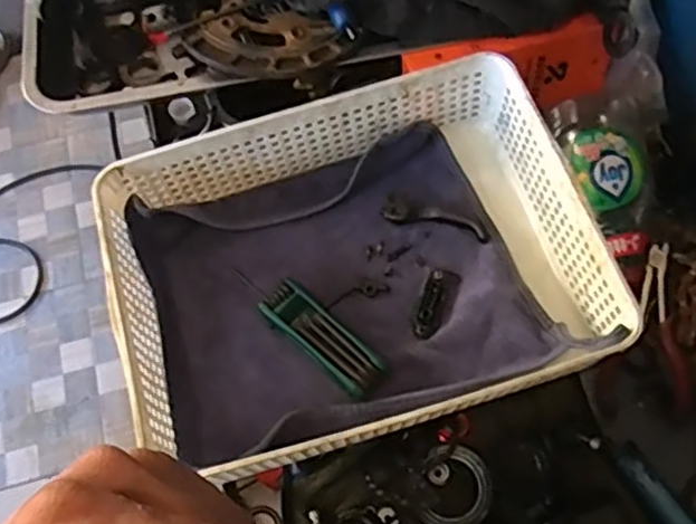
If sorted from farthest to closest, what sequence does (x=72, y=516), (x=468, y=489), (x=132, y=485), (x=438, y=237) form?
(x=438, y=237)
(x=468, y=489)
(x=132, y=485)
(x=72, y=516)

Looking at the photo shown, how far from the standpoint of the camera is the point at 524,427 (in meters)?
0.529

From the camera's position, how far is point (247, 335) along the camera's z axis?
0.538m

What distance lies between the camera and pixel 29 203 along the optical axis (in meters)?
1.612

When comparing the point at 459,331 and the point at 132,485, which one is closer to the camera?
the point at 132,485

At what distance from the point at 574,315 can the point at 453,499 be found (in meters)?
0.163

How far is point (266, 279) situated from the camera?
556 mm

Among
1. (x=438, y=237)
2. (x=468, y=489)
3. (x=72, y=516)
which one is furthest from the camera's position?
(x=438, y=237)

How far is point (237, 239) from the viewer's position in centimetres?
57.2

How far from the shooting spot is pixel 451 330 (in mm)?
521

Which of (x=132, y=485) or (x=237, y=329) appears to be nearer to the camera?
(x=132, y=485)

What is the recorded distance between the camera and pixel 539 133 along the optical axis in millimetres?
515

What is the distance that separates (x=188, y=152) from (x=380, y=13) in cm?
18.6

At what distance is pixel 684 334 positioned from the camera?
0.522 m

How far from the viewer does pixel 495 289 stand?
51.6cm

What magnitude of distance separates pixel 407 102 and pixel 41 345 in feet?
3.946

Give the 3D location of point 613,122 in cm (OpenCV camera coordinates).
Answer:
(20.9, -11.0, 55.1)

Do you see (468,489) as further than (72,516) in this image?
Yes

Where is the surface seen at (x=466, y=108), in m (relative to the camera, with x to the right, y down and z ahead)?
(0.098, -0.127, 0.579)

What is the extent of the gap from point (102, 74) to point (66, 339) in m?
0.995

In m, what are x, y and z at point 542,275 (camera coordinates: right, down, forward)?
(0.151, 0.010, 0.542)

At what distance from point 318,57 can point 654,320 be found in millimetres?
329

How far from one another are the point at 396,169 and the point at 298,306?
0.145 meters
